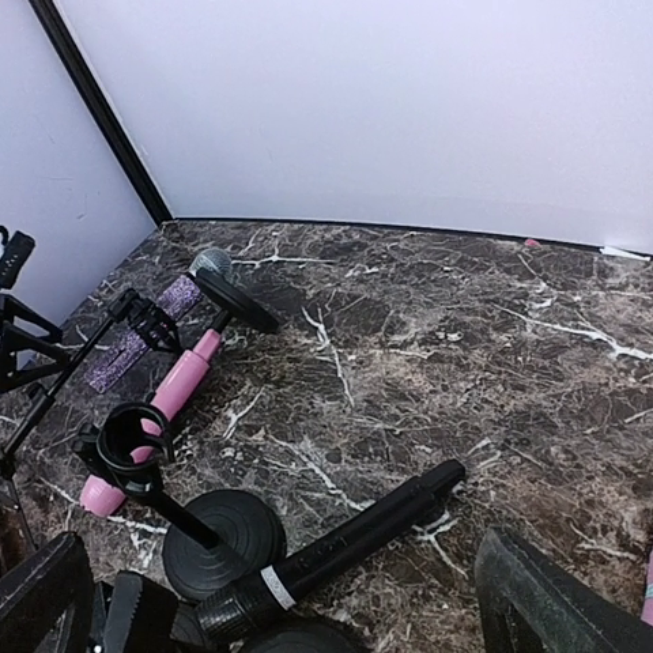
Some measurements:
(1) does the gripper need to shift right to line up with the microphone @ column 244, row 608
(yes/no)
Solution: No.
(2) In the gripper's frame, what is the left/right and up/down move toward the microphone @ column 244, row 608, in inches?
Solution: 1.1 in left and 8.6 in down.
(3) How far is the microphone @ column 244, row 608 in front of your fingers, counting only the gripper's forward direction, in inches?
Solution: ~4.4 in.
